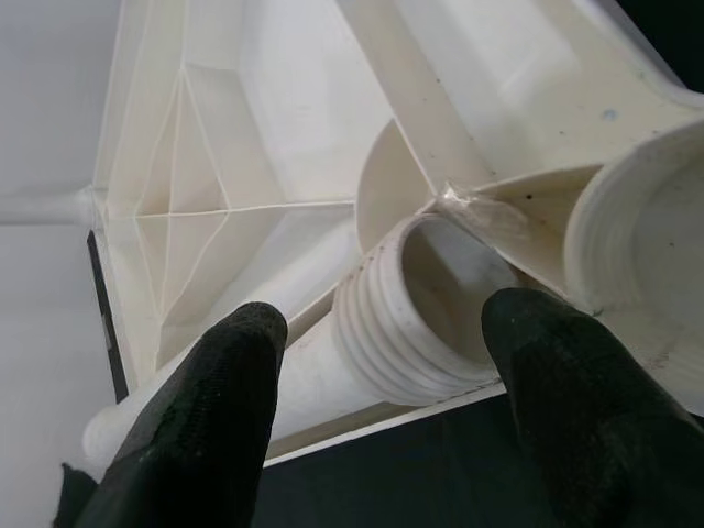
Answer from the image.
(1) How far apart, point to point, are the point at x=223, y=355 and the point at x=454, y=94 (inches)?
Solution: about 5.4 in
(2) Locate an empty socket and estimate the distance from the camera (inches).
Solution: x=649, y=253, 4.0 in
